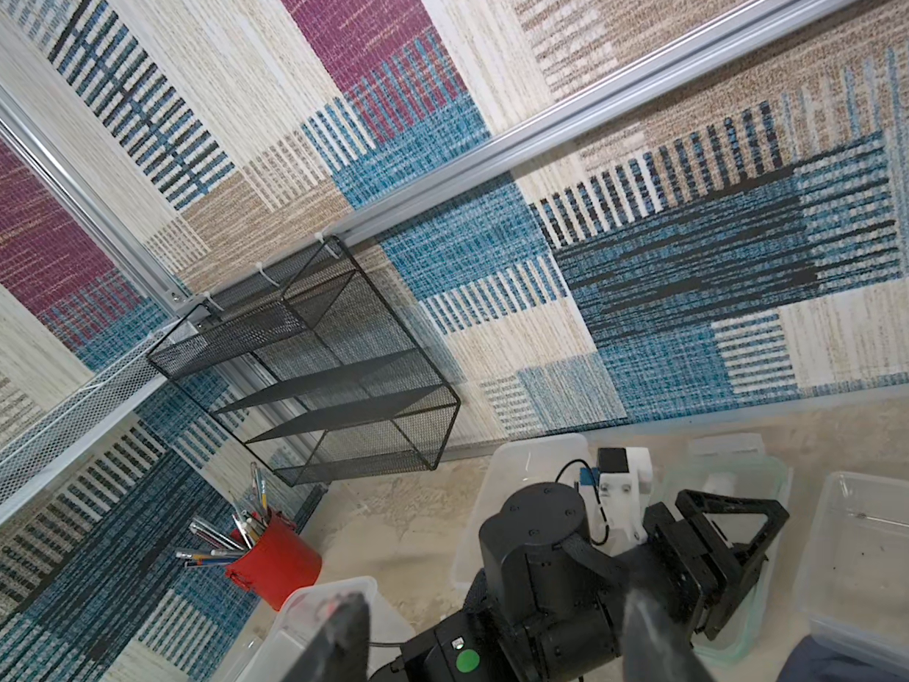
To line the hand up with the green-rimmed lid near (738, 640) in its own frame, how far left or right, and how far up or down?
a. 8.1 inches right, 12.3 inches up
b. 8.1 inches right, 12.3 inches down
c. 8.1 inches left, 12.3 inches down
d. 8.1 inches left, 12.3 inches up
b
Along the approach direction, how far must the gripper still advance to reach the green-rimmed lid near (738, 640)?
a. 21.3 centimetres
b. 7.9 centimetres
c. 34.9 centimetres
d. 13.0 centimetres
a
